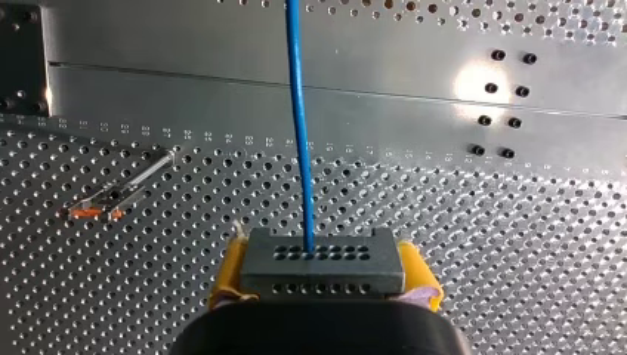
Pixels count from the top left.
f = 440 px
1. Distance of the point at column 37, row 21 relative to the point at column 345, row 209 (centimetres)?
around 33.4 cm
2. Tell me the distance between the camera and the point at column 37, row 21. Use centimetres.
around 39.8 cm
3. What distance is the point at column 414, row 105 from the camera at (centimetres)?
around 43.0 cm
